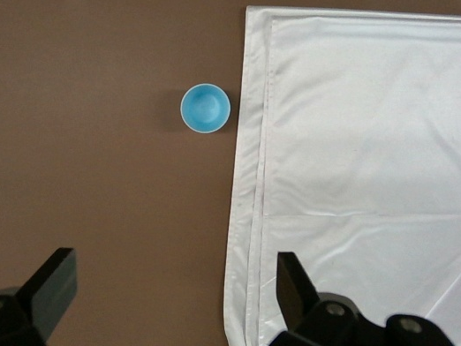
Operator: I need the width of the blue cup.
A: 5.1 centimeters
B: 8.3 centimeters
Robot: B
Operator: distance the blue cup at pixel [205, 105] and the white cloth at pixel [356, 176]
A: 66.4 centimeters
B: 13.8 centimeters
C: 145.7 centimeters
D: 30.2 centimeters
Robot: D
